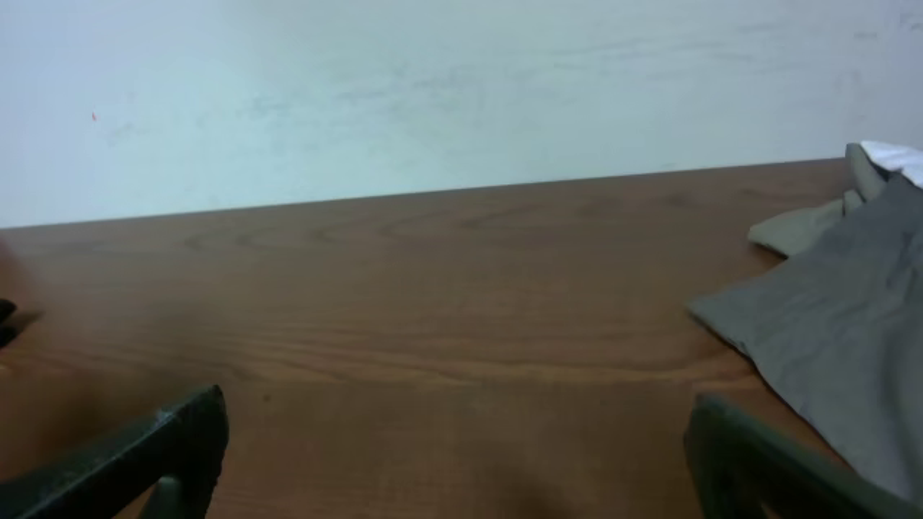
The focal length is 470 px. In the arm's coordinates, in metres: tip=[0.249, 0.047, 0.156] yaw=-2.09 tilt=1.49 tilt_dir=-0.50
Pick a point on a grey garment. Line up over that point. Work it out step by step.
Grey garment: pixel (822, 319)
Where the gripper would land: below the picture
Offset right in the picture ≈ 0.213 m
Offset up in the picture ≈ 0.187 m
Picture right, in the arm's axes = (cos(yaw), sin(yaw)) = (cos(-2.09), sin(-2.09)) = (-0.496, -0.868)
Picture up, in the arm's axes = (-sin(yaw), cos(yaw)) = (0.868, -0.496)
Move = offset right * picture right + offset up * picture up = 0.213 * (-0.496, -0.868) + 0.187 * (0.868, -0.496) = (0.057, -0.278) m
New position = tip + move = (0.249, 0.047) + (0.057, -0.278) = (0.306, -0.231) m
Distance to move = sqrt(0.057^2 + (-0.278)^2) = 0.284 m
Lined up already (within 0.02 m)? 0.284 >= 0.02, so no
